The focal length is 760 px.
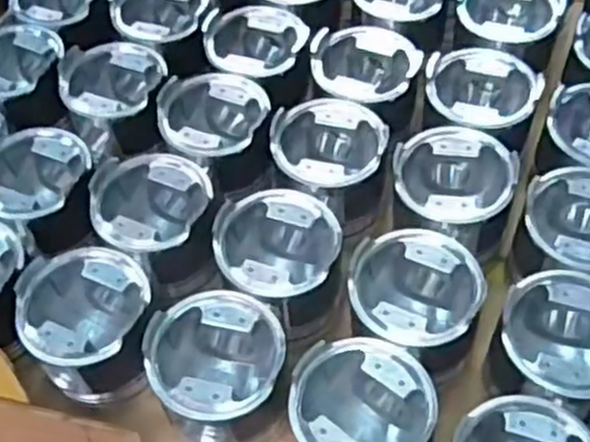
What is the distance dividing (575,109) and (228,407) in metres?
0.413

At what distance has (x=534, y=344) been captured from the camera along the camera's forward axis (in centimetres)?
58.0

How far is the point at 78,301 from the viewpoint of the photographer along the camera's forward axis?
61.9 centimetres

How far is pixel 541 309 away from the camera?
1.881 feet

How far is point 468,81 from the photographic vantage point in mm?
719

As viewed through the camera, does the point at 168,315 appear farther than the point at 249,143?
No

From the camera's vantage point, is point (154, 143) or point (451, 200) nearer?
point (451, 200)

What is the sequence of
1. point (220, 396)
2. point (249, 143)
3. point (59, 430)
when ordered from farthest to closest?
point (249, 143), point (59, 430), point (220, 396)

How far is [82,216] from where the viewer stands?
2.071 feet

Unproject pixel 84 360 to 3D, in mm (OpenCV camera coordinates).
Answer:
(-152, 101, 549)

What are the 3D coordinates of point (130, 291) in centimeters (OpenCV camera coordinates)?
(-12.6, 5.4, 58.0)

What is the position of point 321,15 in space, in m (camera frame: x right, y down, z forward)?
(0.028, -0.216, 0.793)

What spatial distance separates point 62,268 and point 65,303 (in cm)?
2.9

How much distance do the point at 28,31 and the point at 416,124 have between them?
387 millimetres

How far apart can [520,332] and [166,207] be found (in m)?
0.317

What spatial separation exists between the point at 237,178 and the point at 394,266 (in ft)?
0.524

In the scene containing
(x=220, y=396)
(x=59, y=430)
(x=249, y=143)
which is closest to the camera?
(x=220, y=396)

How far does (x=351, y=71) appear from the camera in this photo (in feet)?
2.472

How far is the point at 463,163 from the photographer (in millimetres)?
667

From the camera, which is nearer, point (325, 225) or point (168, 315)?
point (168, 315)

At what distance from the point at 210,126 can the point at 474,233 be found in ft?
0.914

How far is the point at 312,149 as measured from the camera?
69.4 cm

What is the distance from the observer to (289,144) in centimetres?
69.3
